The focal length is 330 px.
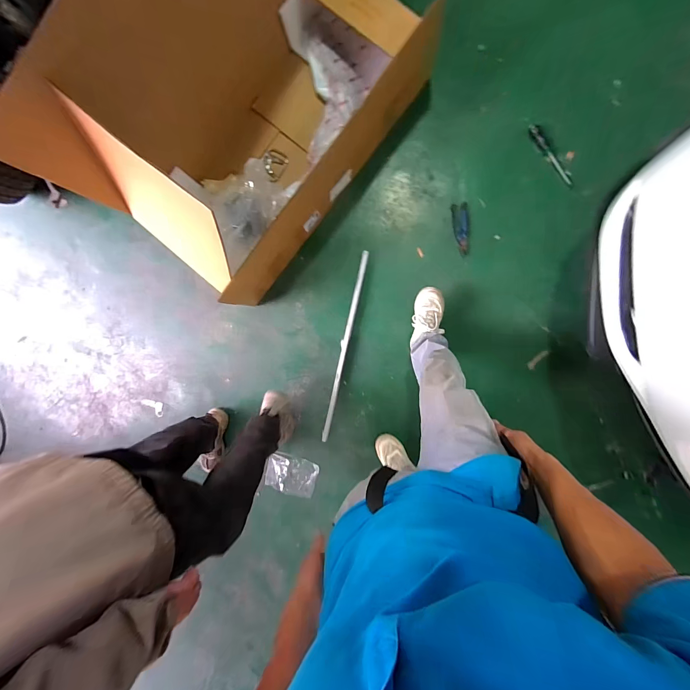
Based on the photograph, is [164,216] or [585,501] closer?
[585,501]

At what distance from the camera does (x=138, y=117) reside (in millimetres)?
1027

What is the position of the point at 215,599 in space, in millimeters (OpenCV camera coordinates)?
(-604, 1189, 1564)

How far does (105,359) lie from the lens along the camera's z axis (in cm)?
150.6

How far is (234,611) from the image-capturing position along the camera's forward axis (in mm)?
1536

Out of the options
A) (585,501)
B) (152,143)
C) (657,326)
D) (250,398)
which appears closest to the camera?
(585,501)

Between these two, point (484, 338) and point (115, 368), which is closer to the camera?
point (484, 338)

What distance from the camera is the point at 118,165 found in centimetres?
98.5

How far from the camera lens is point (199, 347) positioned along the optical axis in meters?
1.474

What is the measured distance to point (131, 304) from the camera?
148.2 centimetres

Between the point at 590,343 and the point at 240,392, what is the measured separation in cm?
127.6

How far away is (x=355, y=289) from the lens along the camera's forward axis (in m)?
1.342

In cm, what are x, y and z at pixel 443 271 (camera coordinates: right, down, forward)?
(37.6, -28.2, 128.0)

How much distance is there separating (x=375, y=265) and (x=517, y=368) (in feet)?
2.232

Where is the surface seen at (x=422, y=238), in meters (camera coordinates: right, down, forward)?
(0.300, -0.412, 1.298)

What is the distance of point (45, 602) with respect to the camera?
0.420m

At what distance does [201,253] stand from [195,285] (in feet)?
0.917

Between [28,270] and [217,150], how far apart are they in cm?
109.1

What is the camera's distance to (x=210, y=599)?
1559 millimetres

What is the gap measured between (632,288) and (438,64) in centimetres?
101.9

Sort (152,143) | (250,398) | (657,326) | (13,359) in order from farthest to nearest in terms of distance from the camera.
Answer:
(13,359), (250,398), (152,143), (657,326)

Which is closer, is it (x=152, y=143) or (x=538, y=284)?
(x=152, y=143)

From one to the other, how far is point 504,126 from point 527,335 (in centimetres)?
75.9
